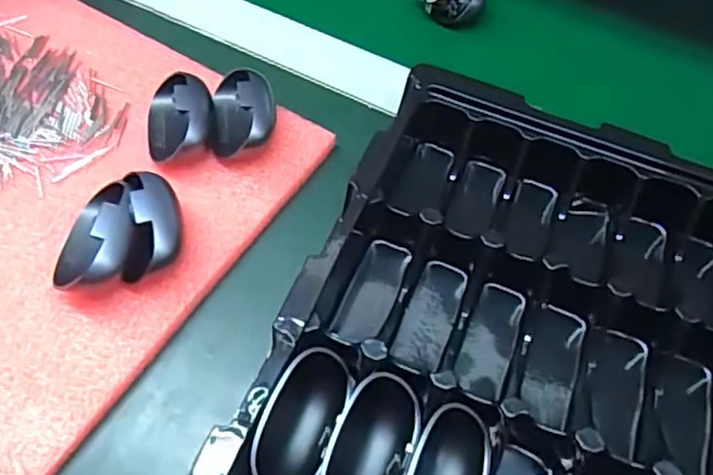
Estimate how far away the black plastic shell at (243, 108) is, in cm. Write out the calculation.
Endpoints: (240, 69), (239, 153)
Physical size ≈ 4.8 cm
Size in the image = √((240 - 239)² + (153 - 69)²) = 84 px
Focal length ≈ 640 px
Distance = focal length × physical size / size in the image = 640 × 4.8 / 84 = 36.6 cm
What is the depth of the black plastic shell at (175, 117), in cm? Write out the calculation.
Endpoints: (175, 73), (175, 158)
Physical size ≈ 4.7 cm
Size in the image = 158 - 73 = 85 px
Distance = focal length × physical size / size in the image = 640 × 4.7 / 85 = 35.4 cm
